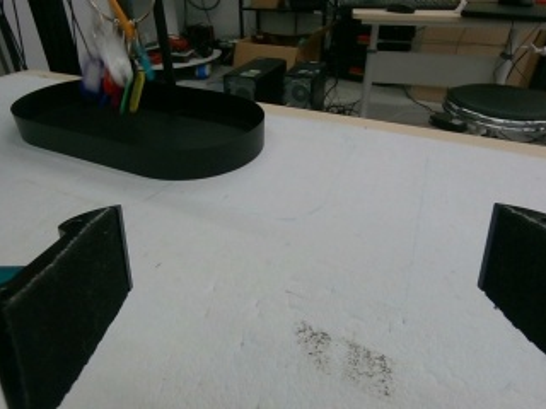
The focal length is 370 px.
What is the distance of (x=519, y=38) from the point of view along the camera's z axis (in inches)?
50.56

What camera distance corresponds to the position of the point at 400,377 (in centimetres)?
17.4

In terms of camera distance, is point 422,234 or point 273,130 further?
point 273,130

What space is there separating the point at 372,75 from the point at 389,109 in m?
0.617

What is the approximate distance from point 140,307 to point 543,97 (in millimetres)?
1310

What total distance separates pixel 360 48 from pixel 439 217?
2717 mm

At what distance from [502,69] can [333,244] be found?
1.634 meters

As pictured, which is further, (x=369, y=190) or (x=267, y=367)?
(x=369, y=190)

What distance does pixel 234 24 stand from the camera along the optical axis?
3157 millimetres

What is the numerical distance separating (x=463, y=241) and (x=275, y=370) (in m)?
0.162

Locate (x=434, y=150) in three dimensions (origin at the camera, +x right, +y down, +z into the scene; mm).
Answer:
(160, -54, 372)

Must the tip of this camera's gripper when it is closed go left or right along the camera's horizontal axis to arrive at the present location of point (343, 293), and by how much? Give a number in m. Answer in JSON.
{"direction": "right", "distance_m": 0.035}

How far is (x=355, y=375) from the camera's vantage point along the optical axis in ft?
0.571

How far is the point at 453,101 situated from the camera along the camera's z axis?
43.57 inches

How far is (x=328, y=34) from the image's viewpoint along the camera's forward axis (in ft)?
9.017

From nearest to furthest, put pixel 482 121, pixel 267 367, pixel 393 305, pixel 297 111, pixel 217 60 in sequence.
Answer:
1. pixel 267 367
2. pixel 393 305
3. pixel 297 111
4. pixel 482 121
5. pixel 217 60

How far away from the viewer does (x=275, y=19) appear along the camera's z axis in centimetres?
295.8

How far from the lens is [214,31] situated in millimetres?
3225

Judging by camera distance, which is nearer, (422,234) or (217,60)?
(422,234)

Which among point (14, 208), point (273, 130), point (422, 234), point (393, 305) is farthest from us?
point (273, 130)

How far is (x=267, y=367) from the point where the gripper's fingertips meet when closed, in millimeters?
97

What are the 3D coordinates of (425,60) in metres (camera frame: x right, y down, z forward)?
(0.685, -0.647, 1.673)

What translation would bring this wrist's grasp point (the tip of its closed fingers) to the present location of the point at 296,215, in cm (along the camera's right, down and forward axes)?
(1.1, 0.2, 16.8)

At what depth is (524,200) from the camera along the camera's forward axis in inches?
11.76

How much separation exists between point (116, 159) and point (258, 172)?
12.8 centimetres

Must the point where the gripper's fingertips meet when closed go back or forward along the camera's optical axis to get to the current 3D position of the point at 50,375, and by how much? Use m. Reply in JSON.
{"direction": "back", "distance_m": 0.049}

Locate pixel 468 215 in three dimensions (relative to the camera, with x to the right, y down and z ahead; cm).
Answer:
(14.7, 0.8, 28.2)
